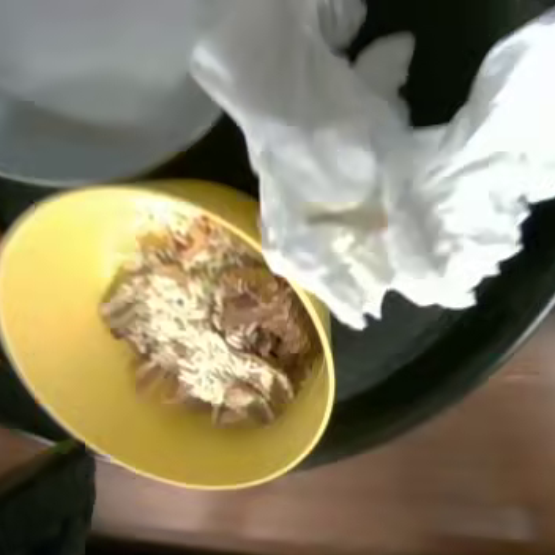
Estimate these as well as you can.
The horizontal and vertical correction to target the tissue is 16mm to the right and 35mm up.
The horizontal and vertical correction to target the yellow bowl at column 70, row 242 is 95mm to the left and 9mm up.
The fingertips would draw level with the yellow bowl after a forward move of 99mm.
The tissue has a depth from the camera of 136mm.
